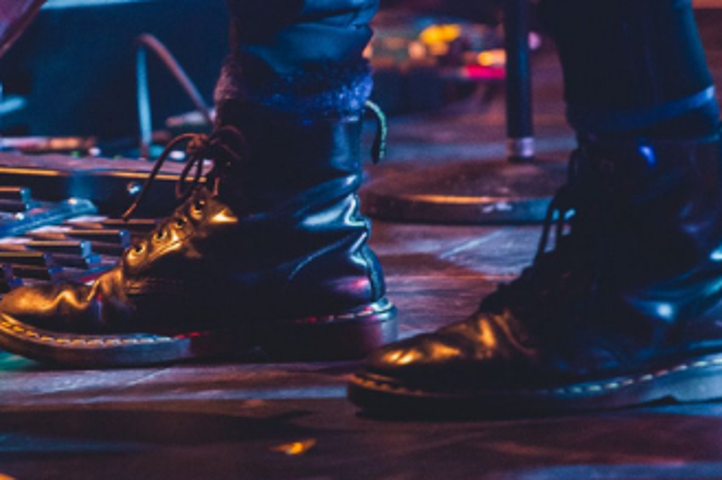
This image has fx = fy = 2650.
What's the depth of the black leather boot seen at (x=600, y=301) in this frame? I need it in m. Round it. Roughly 1.9 m
